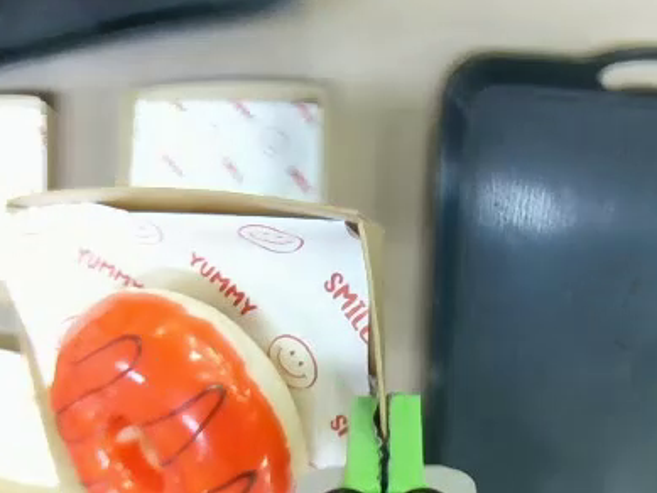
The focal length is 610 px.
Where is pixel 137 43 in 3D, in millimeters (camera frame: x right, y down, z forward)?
(-129, -136, 384)

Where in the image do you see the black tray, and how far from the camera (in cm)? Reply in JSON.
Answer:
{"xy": [625, 323], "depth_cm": 37.8}

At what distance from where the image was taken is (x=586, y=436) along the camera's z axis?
1.303 ft

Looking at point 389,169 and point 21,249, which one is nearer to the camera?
point 21,249

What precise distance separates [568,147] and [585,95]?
0.117 feet

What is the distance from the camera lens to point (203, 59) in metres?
0.382

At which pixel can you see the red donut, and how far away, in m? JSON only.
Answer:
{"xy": [166, 417], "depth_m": 0.130}

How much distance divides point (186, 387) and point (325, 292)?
1.53 inches

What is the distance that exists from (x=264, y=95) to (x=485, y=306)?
19.6 centimetres

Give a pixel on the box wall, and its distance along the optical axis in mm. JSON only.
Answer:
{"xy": [367, 291], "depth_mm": 143}

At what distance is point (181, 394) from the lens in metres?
0.129

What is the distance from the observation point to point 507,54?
337mm

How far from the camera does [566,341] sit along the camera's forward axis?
1.264ft

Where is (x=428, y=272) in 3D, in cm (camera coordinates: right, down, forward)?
(6.4, 1.7, 39.1)

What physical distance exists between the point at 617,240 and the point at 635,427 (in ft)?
0.467

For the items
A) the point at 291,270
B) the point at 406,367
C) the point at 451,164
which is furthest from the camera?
the point at 406,367

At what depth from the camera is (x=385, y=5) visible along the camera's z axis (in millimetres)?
361

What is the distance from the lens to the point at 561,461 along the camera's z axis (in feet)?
1.324

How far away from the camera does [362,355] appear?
14.7 cm

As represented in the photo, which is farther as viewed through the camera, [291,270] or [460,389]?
[460,389]
